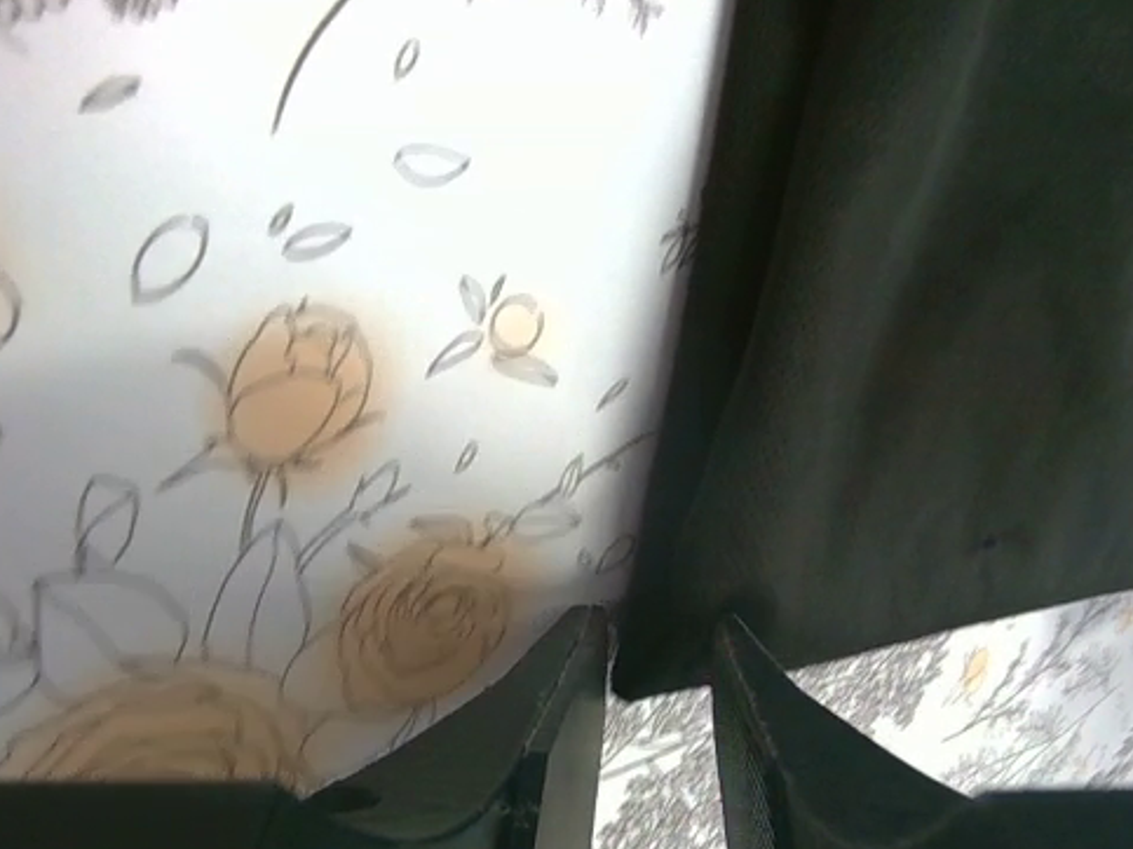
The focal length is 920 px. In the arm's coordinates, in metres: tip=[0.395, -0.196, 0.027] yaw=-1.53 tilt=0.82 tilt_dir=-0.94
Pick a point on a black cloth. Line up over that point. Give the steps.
Black cloth: at (1019, 191)
Where the gripper would land: (638, 620)
Error right in the image ≈ 0.092 m
Error up in the image ≈ 0.061 m
Image right, in the arm's axes = (cos(yaw), sin(yaw)) = (cos(-1.53), sin(-1.53)) = (0.041, -0.999)
Image up, in the arm's axes = (-sin(yaw), cos(yaw)) = (0.999, 0.041)
Move = error right * image right + error up * image up = 0.092 * (0.041, -0.999) + 0.061 * (0.999, 0.041) = (0.065, -0.089) m
Target = tip + move = (0.395, -0.196) + (0.065, -0.089) = (0.460, -0.285) m
Length of the move = sqrt(0.065^2 + (-0.089)^2) = 0.110 m
Lined up already (within 0.02 m)? 0.110 >= 0.02, so no
